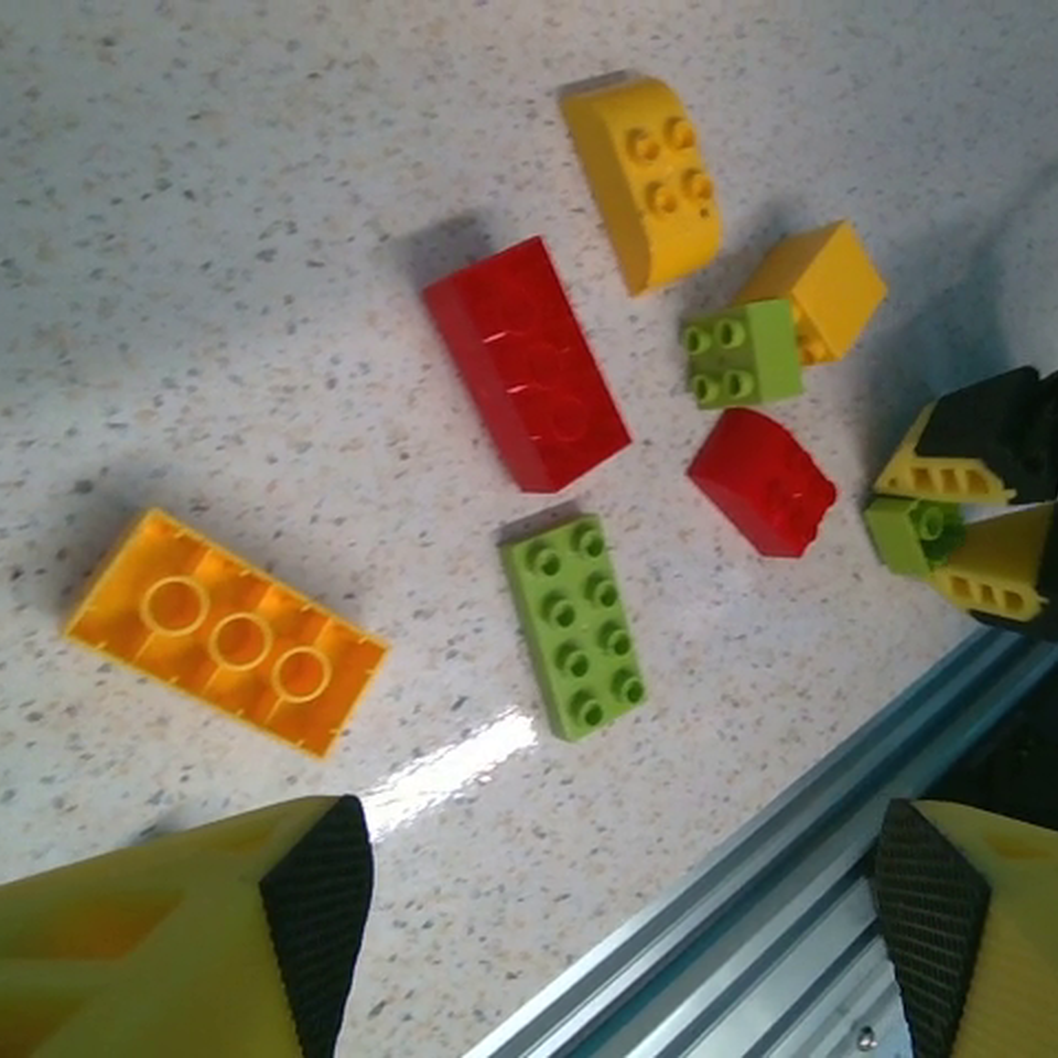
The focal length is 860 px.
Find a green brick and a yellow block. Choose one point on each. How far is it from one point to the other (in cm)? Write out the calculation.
Green brick: at (560, 567), depth ≈ 25.0 cm
Yellow block: at (629, 126), depth ≈ 25.4 cm
Gap across the image ≈ 13.3 cm
Depth gap = 25.4 - 25.0 = 0.4 cm
Total distance = √(gap across the image² + depth gap²) = √(13.3² + 0.4²) = 13.3 cm
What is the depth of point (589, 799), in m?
0.274
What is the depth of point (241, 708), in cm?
19.2
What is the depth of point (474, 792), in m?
0.251
